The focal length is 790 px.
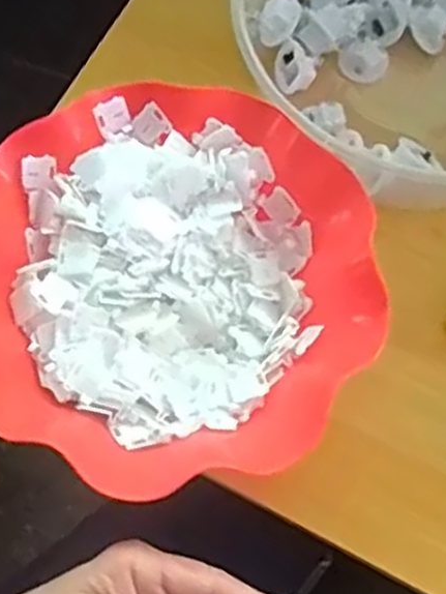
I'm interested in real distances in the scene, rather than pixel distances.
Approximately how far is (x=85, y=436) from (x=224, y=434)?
7.1cm

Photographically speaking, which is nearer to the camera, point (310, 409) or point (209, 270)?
point (310, 409)

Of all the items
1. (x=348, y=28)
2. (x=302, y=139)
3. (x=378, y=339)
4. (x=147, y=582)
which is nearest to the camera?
(x=147, y=582)

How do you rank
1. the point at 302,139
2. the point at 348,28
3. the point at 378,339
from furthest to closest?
the point at 348,28
the point at 302,139
the point at 378,339

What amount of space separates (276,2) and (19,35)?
74.9 centimetres

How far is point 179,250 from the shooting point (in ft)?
1.427

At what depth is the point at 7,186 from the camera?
17.13 inches

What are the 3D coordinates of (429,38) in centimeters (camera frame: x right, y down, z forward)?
(13.6, -17.1, 53.0)

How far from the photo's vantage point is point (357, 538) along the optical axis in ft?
1.435

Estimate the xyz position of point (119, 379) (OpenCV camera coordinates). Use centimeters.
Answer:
(-5.5, 4.4, 41.7)

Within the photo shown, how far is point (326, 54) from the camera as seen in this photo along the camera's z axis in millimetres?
535

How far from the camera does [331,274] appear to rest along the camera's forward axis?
1.434 ft

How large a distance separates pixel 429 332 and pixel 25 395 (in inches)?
9.46

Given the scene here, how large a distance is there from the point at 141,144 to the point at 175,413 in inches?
6.13

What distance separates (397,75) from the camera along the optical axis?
551 millimetres

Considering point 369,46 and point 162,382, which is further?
point 369,46

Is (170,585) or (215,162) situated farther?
(215,162)

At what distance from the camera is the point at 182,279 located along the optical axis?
0.436 meters

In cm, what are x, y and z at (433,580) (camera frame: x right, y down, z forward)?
(11.1, 15.0, 43.0)

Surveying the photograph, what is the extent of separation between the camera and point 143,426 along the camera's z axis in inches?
16.24

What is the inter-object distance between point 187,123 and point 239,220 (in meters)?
0.063

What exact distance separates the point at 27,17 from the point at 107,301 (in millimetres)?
862

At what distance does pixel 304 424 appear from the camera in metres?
0.395
